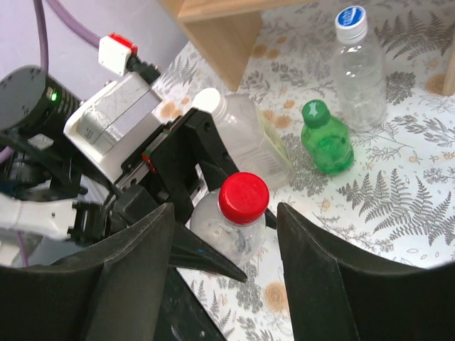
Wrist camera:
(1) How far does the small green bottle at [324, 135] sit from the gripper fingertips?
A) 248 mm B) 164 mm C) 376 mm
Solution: A
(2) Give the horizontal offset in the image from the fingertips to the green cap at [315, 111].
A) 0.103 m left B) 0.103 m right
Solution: B
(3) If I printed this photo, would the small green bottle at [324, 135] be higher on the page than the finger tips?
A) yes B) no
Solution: A
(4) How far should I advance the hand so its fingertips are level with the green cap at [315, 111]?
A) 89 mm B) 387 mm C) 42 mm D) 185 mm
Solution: D
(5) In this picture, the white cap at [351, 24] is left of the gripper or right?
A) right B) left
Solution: A
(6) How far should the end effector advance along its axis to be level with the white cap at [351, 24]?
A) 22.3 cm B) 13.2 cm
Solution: A
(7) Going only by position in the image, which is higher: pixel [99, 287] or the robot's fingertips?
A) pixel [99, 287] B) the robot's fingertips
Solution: B
